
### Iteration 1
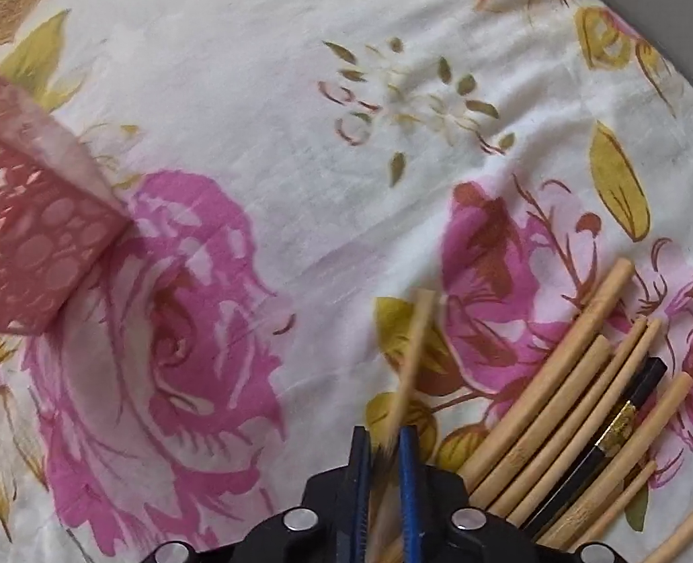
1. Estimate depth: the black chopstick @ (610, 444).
The range from the camera to the black chopstick @ (610, 444) is 0.113 meters.
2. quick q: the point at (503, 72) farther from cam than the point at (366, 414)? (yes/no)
yes
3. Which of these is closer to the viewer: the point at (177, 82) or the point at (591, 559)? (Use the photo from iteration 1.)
Comparing how far the point at (177, 82) and the point at (591, 559) are from the camera, the nearer is the point at (591, 559).

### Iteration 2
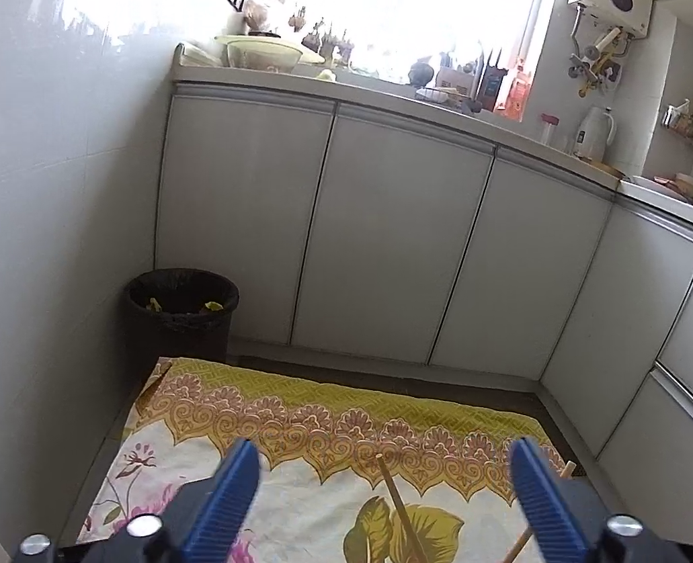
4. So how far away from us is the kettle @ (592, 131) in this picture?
The distance from the camera to the kettle @ (592, 131) is 1.333 meters.
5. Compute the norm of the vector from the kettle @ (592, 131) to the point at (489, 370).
As the crow flies, the kettle @ (592, 131) to the point at (489, 370) is 1.021 meters.

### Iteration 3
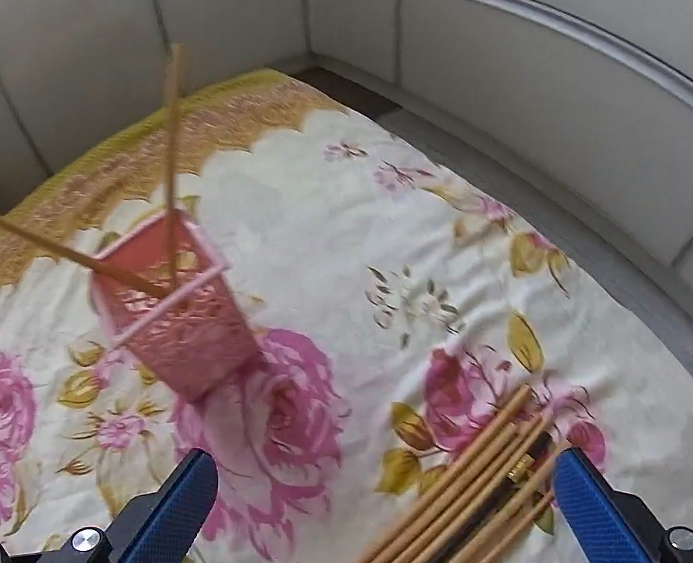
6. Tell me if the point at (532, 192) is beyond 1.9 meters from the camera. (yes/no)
no
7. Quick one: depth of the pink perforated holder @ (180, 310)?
The picture puts the pink perforated holder @ (180, 310) at a depth of 0.213 meters.
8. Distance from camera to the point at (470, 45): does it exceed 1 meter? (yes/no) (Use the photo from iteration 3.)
no
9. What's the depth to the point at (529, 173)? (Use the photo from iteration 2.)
The camera depth at the point at (529, 173) is 0.976 meters.
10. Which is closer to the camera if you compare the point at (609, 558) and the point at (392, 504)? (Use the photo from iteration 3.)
Between the point at (609, 558) and the point at (392, 504), the one more in the foreground is the point at (609, 558).
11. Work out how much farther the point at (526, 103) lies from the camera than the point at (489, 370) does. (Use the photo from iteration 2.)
The camera's distance to the point at (526, 103) is greater than its distance to the point at (489, 370) by 0.200 meters.
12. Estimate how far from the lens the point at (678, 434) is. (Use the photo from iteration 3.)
From the lens, the point at (678, 434) is about 0.216 meters away.
